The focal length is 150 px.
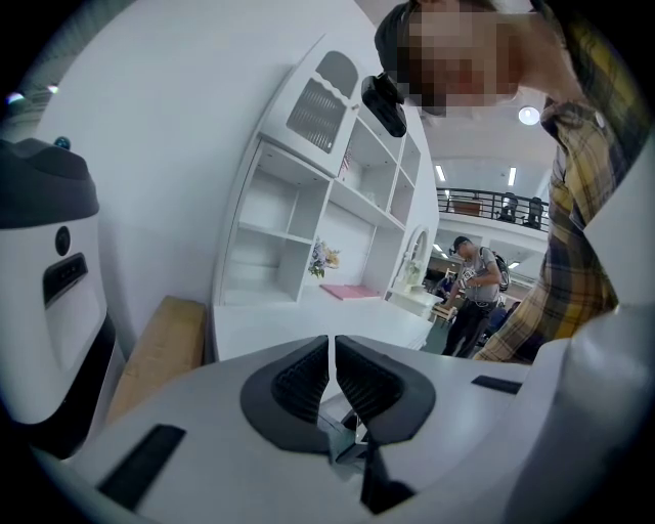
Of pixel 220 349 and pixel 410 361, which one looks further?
pixel 220 349

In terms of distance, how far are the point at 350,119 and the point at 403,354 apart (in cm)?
71.4

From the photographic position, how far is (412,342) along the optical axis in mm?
520

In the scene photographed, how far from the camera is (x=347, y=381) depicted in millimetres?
85

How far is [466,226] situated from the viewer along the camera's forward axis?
311.7 centimetres

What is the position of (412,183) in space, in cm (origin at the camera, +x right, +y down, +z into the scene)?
(55.9, -51.7, 88.9)

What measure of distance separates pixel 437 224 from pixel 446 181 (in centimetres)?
394.3

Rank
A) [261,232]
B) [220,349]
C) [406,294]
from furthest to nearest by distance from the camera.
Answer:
[406,294]
[261,232]
[220,349]

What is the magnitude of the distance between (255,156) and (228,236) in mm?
230

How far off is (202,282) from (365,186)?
0.97m

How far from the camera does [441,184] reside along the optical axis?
4524 mm

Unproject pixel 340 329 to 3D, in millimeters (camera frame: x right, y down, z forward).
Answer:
(39, 229, 495)

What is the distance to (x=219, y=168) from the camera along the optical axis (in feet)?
1.45

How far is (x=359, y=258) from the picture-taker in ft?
3.57

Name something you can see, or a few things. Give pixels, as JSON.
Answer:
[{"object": "distant person", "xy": [473, 292]}]

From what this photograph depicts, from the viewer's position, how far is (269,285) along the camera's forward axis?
0.64 m

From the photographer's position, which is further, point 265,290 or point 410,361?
point 265,290

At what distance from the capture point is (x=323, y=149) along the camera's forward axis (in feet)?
1.46
